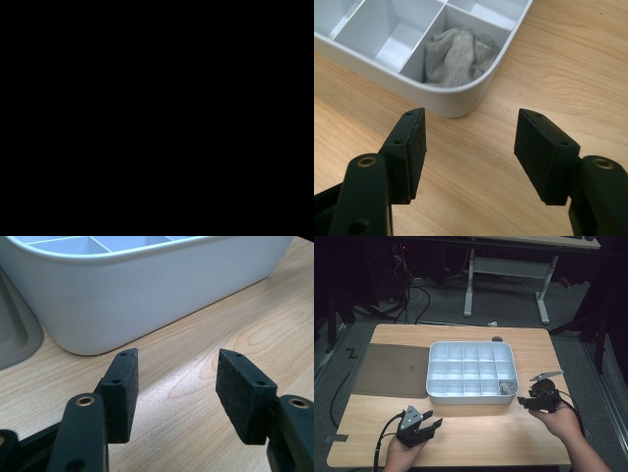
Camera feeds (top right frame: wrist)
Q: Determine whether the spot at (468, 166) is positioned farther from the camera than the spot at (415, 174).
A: yes
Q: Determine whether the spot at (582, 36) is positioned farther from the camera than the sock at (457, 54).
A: yes
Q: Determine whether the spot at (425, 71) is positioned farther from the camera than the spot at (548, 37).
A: no
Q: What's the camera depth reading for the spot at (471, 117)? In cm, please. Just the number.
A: 20.2
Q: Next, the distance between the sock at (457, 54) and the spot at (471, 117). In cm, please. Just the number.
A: 5.9
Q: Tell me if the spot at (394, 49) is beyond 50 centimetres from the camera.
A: no
